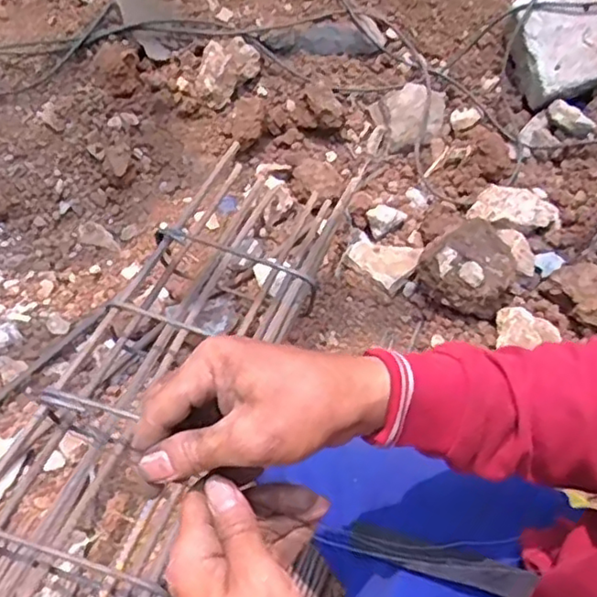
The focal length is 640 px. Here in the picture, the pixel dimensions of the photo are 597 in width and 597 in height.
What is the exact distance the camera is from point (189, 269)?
3.629 ft

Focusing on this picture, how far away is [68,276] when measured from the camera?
108.9 cm

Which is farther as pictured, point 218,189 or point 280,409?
point 218,189

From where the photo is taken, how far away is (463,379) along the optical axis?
362 millimetres

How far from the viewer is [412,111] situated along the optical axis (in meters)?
1.189

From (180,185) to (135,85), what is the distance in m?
0.197

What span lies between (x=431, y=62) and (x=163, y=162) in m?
0.547

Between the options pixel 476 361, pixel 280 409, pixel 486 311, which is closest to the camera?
pixel 280 409

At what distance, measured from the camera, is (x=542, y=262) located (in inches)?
41.92

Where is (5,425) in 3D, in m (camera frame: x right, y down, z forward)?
(-0.435, 0.188, 0.945)

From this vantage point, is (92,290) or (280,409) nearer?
(280,409)

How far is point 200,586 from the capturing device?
12.37 inches

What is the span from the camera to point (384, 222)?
1.134 metres

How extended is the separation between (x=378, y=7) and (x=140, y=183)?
597 millimetres

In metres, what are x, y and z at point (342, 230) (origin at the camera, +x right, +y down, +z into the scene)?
(0.080, -0.122, 1.141)

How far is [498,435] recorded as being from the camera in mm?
372

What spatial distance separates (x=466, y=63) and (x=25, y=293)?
91.3 centimetres

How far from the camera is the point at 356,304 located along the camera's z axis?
107.2cm

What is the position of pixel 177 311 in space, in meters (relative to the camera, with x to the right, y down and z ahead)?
(-0.187, 0.020, 0.980)

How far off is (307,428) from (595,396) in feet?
0.608

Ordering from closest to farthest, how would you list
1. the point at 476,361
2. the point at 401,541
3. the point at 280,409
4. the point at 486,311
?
the point at 280,409, the point at 476,361, the point at 401,541, the point at 486,311

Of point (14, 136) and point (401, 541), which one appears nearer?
point (401, 541)

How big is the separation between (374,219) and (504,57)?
0.393 meters
